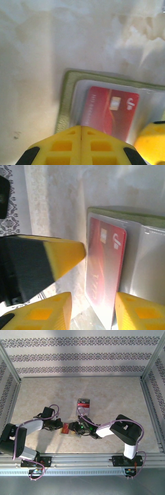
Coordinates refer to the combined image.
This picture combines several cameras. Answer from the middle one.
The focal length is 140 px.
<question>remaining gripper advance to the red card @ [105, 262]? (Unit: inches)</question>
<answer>Around 1.2 in to go.</answer>
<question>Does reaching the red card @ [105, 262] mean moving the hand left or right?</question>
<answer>For the red card @ [105, 262], it's right.</answer>
